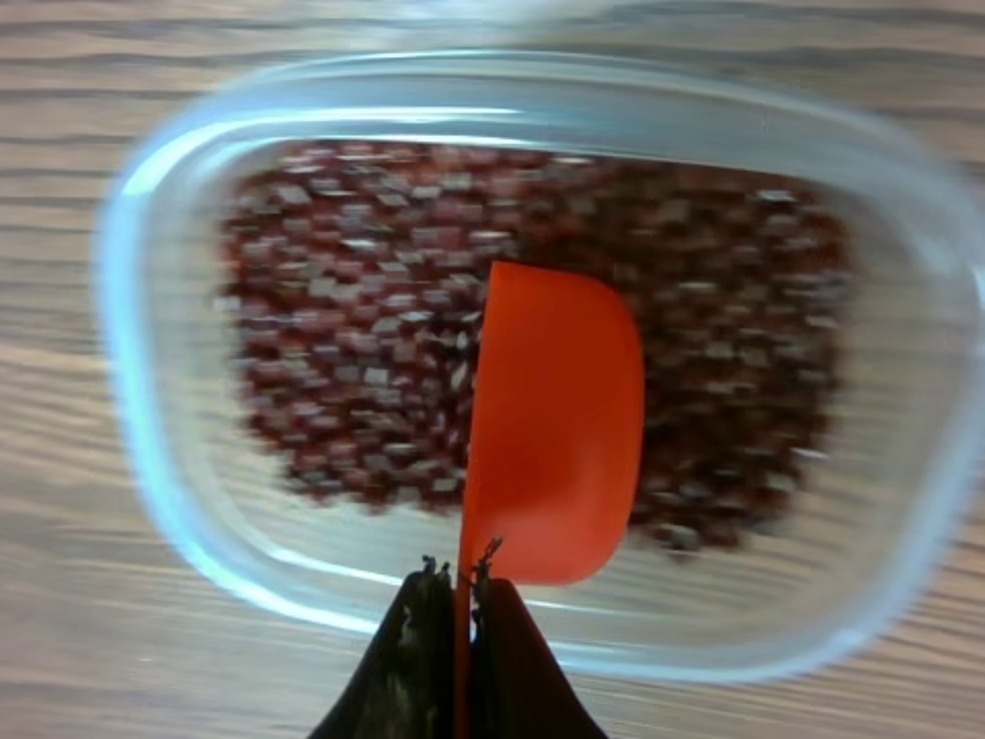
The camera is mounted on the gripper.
Question: I'd like the distance from the camera to the beans located at (339,308). Roughly is fine.
Answer: 152 mm.

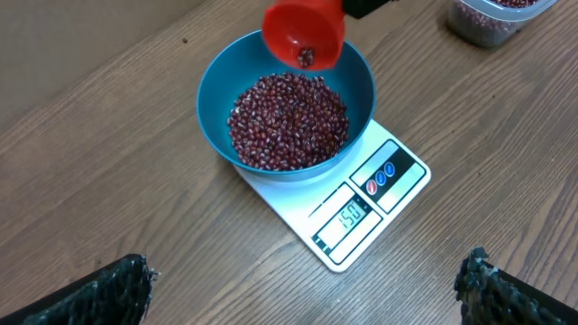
Question: I'd like the distance from the camera to the scale located at (377,192). Roughly is fine.
Answer: 343 mm.

